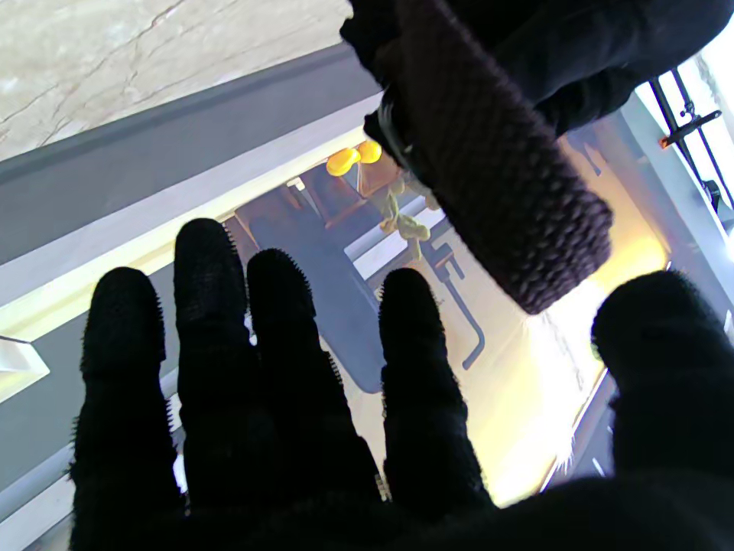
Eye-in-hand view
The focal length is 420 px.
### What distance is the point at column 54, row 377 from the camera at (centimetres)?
32 centimetres

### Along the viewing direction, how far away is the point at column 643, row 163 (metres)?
0.97 metres

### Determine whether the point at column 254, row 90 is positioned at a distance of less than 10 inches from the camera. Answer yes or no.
no

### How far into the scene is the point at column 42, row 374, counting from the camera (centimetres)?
31 centimetres

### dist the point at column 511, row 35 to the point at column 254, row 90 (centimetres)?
43 centimetres

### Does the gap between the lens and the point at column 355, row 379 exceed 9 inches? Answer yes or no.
yes

